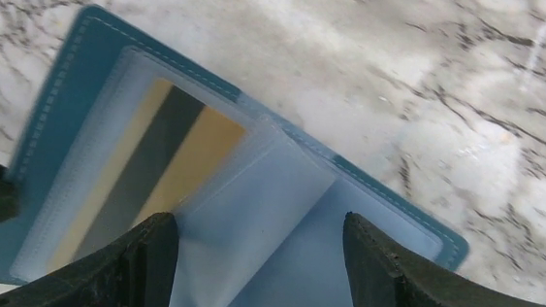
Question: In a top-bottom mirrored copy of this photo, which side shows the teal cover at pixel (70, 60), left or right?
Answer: left

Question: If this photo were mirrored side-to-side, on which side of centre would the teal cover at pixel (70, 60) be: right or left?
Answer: right

